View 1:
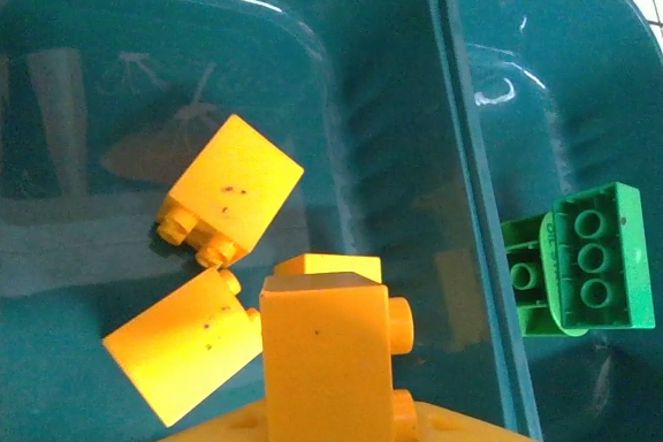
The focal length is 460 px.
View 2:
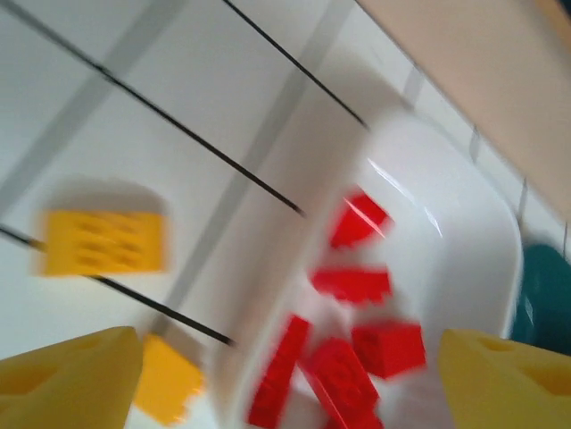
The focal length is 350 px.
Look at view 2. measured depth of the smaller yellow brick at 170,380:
18.5 cm
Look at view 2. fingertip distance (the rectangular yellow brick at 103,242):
12.2 cm
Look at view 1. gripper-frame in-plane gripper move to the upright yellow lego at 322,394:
Left 0.3 cm, up 2.5 cm
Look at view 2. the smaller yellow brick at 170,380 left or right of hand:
Left
